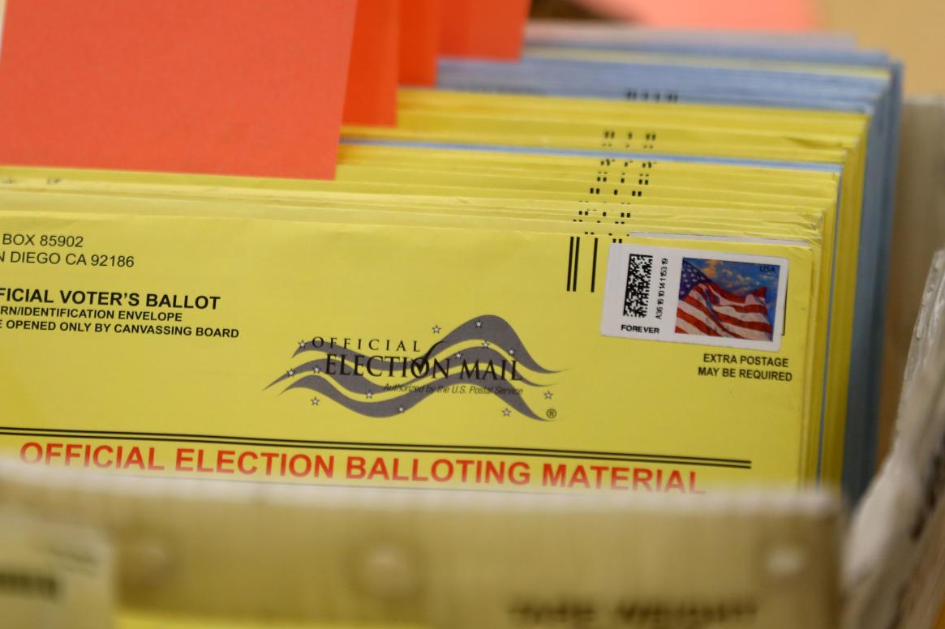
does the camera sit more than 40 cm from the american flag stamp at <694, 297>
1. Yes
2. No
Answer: 1
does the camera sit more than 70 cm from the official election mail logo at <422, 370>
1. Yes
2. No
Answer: 2
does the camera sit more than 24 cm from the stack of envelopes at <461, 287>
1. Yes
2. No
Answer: 1
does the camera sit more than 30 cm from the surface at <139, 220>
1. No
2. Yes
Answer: 2
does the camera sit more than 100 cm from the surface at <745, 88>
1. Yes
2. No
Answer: 2
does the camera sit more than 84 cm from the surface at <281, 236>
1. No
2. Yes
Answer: 1
